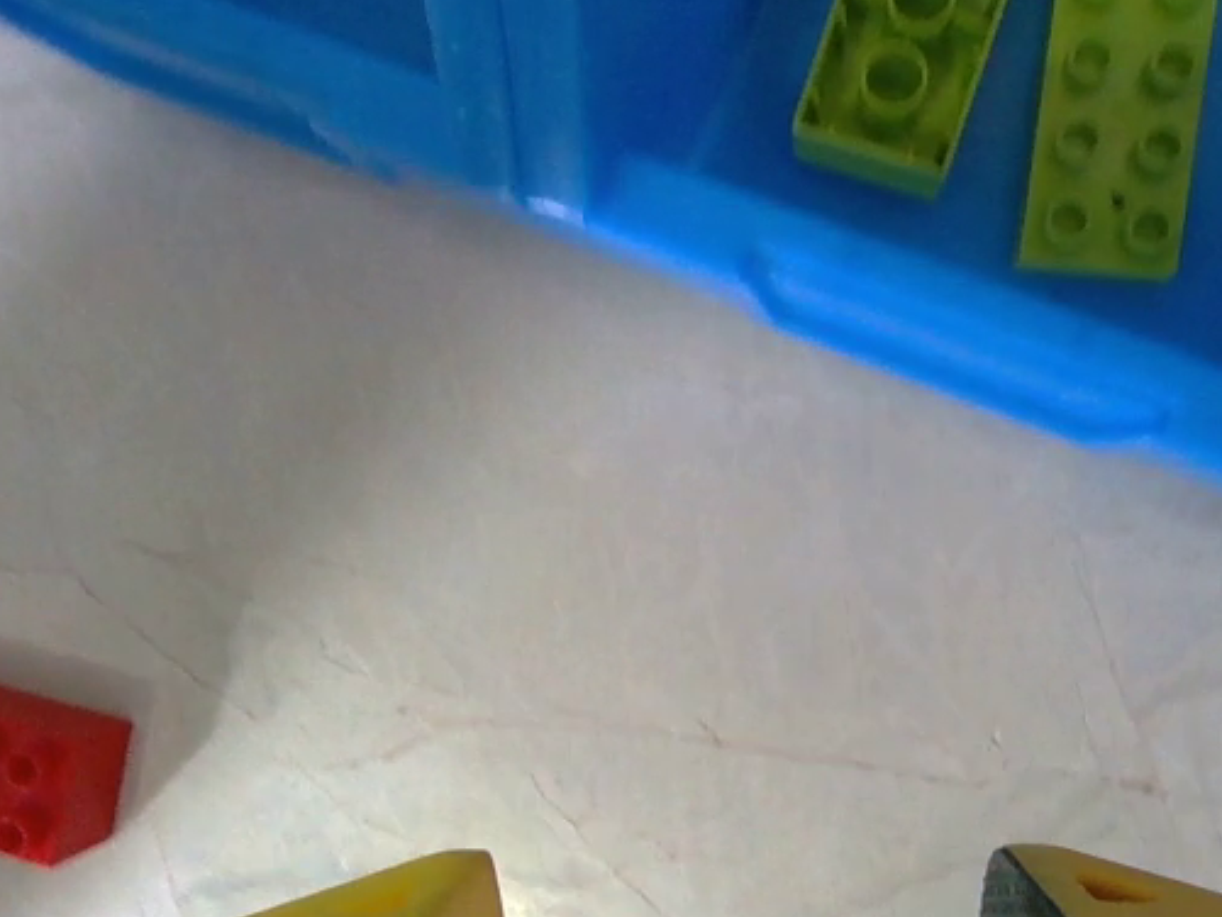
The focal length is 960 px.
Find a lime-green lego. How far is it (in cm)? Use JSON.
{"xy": [1132, 13], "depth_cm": 19.0}
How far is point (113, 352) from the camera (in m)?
0.232
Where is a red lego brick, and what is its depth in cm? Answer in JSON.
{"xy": [42, 762], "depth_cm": 21.7}
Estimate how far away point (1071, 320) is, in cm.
15.5
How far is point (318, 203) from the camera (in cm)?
22.5
